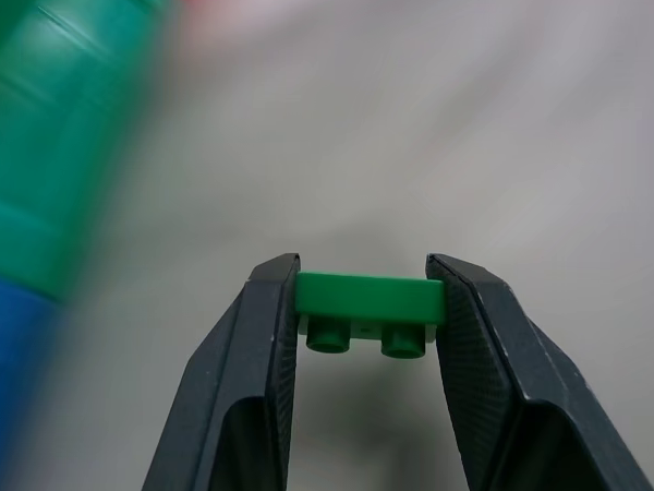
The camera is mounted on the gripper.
Question: Of the two, point (x=329, y=323) and point (x=252, y=390), which one is farther back? Reply in plain English.
Answer: Point (x=329, y=323) is deeper.

Question: Is point (x=232, y=344) less than 110 mm from the camera? (Y/N)
Answer: Y

Question: Report the depth value at the small green block at (x=370, y=297). Reply in plain English.
Answer: That's 83 mm.

Question: Quick check: how far is point (x=492, y=320) from the small green block at (x=370, y=297)? Reply in plain English.
Answer: Somewhere around 24 mm.

Question: how far point (x=232, y=344) from point (x=590, y=445)
Reply in plain English.
Answer: Best guess: 50 mm.

